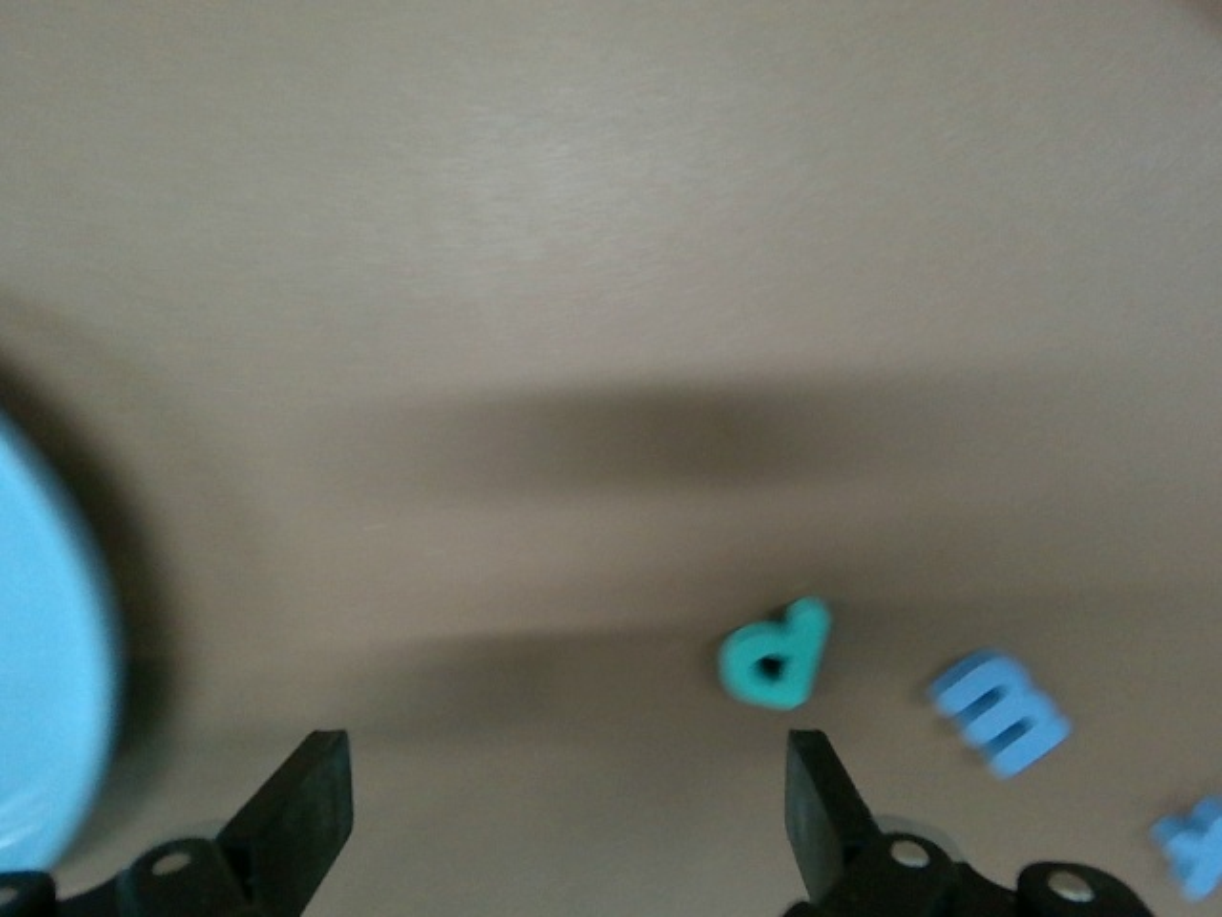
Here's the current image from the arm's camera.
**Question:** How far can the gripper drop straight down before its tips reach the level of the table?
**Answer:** 5.5 centimetres

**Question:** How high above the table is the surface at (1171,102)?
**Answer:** 0.0 centimetres

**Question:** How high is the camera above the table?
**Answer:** 20.3 centimetres

